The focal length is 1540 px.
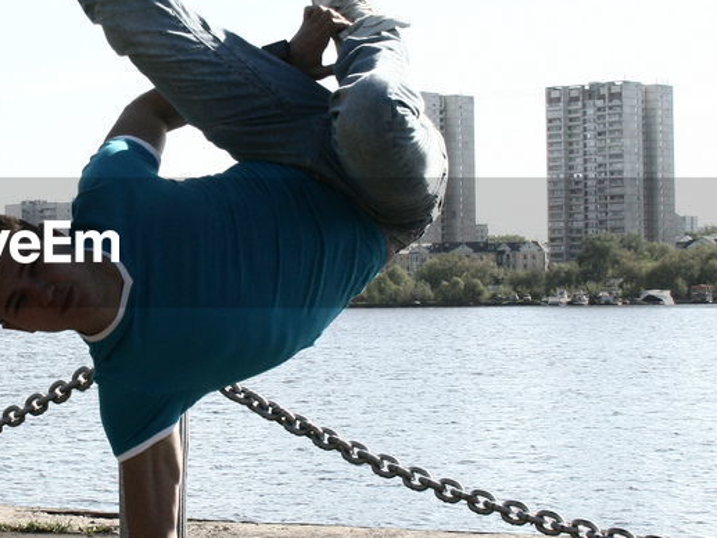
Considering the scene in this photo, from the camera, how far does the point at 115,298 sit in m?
3.97

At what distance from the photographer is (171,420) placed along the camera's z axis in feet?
14.0

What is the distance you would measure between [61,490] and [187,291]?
50.8ft

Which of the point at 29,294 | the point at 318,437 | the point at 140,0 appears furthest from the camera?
the point at 318,437

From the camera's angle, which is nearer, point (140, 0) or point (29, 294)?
point (29, 294)

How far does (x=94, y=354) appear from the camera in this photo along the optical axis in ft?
13.6

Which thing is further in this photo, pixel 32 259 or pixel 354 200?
pixel 354 200

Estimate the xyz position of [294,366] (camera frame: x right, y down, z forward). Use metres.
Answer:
(-2.80, 4.26, 67.44)

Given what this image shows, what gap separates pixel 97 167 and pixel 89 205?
8.1 inches

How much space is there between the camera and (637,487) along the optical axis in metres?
23.7

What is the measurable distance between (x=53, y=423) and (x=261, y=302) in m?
30.8

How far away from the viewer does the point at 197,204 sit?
13.8 feet

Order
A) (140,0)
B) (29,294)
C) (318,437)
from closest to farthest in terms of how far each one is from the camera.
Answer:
(29,294) → (140,0) → (318,437)

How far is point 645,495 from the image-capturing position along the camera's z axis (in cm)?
2260

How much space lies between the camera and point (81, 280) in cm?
388

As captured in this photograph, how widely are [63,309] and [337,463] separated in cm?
2132

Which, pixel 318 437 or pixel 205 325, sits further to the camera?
pixel 318 437

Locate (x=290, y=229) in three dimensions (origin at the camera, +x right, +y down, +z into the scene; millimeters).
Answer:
(-191, -111, 4328)

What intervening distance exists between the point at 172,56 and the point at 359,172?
2.16 feet

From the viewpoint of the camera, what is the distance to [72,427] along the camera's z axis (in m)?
32.3

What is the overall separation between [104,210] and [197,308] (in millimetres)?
367

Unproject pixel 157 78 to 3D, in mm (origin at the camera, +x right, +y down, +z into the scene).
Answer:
(-587, -559, 4476)

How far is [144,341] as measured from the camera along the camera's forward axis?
406cm
